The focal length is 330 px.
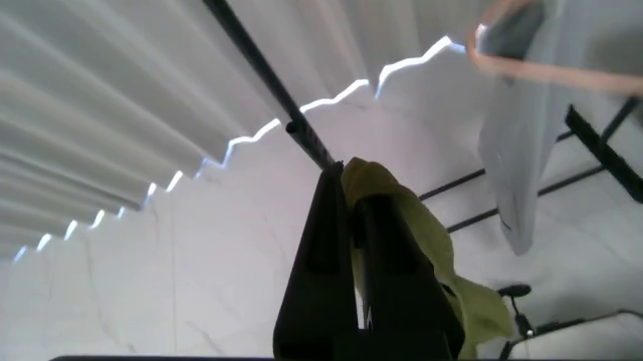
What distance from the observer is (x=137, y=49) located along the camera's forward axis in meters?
1.047

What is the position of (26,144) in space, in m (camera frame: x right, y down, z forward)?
(-1.103, -0.140, 1.209)

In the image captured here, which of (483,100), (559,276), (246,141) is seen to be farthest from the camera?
(246,141)

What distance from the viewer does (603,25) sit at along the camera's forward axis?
1.185 m

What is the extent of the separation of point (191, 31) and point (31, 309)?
1.748m

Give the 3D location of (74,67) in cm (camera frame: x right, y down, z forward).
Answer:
(-77.0, -35.9, 100.9)

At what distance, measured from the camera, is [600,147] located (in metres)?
1.010

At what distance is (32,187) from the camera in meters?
1.418

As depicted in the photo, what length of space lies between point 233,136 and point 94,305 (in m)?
1.064

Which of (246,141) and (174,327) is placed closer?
(174,327)

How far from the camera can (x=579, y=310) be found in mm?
899

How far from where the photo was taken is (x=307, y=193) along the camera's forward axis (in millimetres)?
1370

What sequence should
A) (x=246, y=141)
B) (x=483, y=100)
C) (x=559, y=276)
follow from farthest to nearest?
(x=246, y=141), (x=483, y=100), (x=559, y=276)

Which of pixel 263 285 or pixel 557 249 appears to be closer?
pixel 557 249

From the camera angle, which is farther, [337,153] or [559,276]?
[337,153]

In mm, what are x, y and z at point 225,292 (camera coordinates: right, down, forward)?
(-388, 452, 1333)

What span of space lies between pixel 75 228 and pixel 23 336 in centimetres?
57.6

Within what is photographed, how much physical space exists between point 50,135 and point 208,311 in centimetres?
90.0

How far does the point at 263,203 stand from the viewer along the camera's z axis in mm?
1434

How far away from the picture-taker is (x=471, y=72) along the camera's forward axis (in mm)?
1311

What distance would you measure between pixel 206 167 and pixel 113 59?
0.684m

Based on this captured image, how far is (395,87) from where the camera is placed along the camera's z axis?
1423mm

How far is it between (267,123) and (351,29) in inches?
22.77
